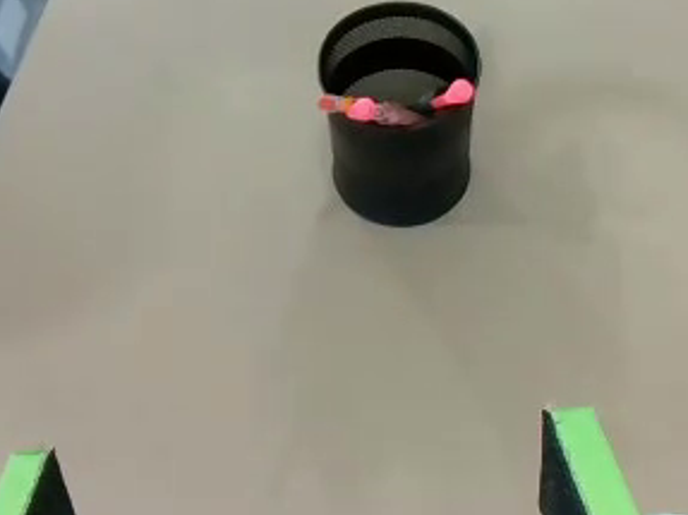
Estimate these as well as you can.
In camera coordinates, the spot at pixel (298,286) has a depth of 19 inches.
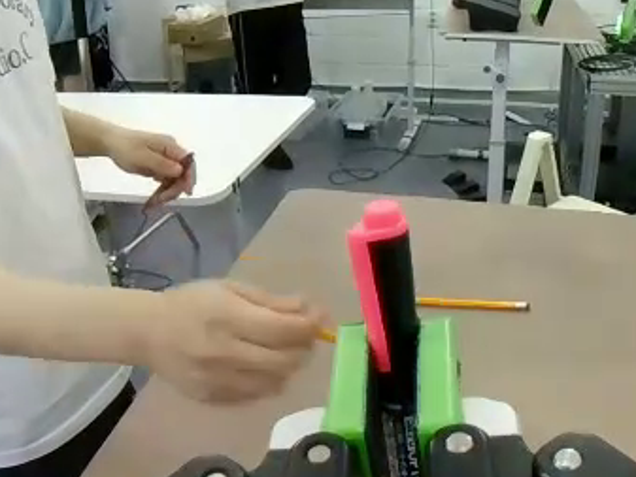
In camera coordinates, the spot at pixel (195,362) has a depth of 18 inches.
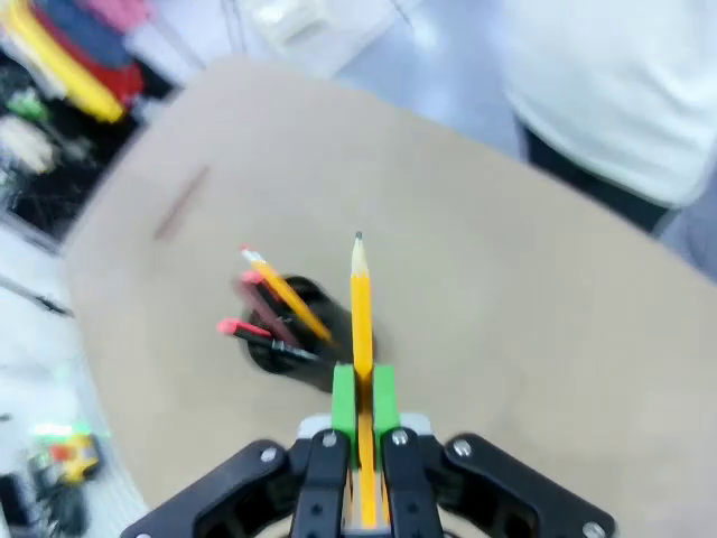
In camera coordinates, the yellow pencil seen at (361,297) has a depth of 5 inches.
